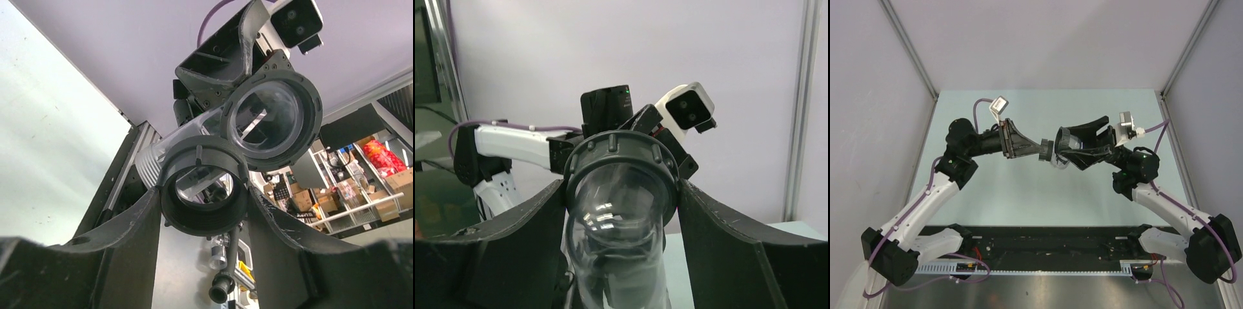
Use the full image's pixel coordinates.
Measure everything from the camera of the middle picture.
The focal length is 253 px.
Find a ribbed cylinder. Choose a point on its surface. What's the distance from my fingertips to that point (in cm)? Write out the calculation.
Where the fingertips would meet: pixel (622, 184), depth ≈ 14.9 cm
Ribbed cylinder: pixel (621, 193), depth ≈ 12.8 cm
Forward = object depth - fingertip depth = 12.8 - 14.9 = -2.1 cm
Right of the fingertips ≈ 0.0 cm
Down from the fingertips ≈ 0.2 cm
Straight-line distance = √(forward² + right² + down²) = √((-2.1)² + 0.0² + 0.2²) = 2.1 cm
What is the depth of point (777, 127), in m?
0.808
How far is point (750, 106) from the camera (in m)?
0.787
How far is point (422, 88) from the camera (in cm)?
64.4
